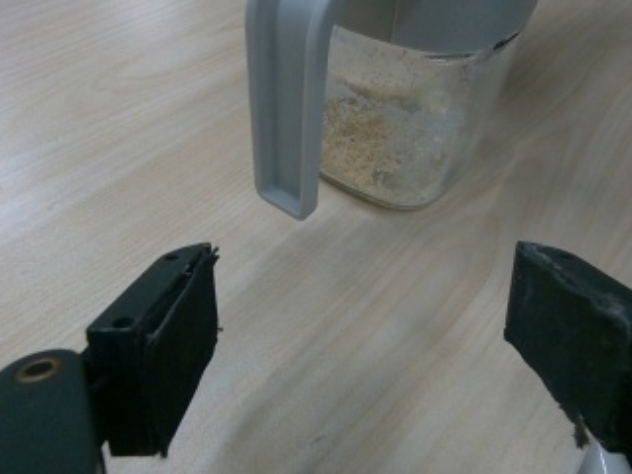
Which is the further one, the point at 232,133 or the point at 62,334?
the point at 232,133

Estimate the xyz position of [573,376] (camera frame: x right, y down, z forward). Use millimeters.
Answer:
(46, 25, 74)

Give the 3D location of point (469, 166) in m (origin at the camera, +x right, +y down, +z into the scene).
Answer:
(0.069, -0.031, 0.190)

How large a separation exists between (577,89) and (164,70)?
226mm

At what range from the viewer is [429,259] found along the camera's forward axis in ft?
0.523

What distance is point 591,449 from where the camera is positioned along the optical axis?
11.8cm

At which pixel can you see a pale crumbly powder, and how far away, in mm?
[370,129], 148 mm

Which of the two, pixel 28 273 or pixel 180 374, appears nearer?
pixel 180 374

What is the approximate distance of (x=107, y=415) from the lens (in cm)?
6.8

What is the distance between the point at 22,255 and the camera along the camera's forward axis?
0.159 meters

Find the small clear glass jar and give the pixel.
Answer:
[405,139]

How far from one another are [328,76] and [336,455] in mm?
115

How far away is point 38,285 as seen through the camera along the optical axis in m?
0.152

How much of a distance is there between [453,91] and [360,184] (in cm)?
5.2

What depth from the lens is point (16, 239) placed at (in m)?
0.164

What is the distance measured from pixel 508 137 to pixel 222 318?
157 mm

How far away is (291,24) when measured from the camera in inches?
4.04

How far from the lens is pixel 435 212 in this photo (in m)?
0.174

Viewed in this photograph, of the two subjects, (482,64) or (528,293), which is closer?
(528,293)
